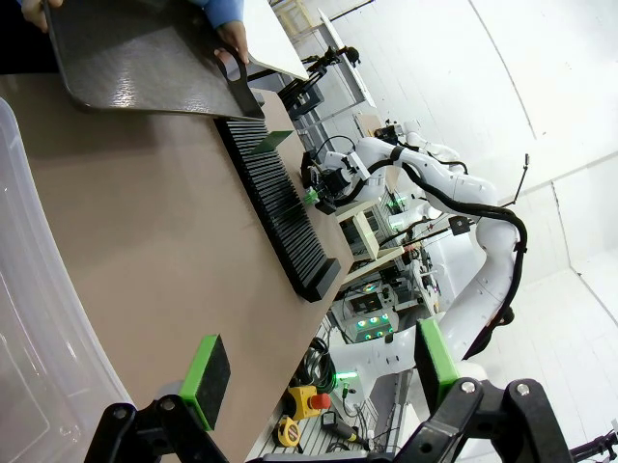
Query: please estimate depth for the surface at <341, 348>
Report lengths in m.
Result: About 0.99 meters from the camera.
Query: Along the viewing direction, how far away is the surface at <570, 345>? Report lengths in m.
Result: 2.05 meters or so.
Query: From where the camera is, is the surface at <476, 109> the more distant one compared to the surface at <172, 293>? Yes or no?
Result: Yes.
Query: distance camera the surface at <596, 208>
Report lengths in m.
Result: About 2.77 meters.
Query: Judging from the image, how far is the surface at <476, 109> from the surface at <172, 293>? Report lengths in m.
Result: Best guess: 3.26 meters.
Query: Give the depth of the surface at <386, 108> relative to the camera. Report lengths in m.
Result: 3.12 meters.
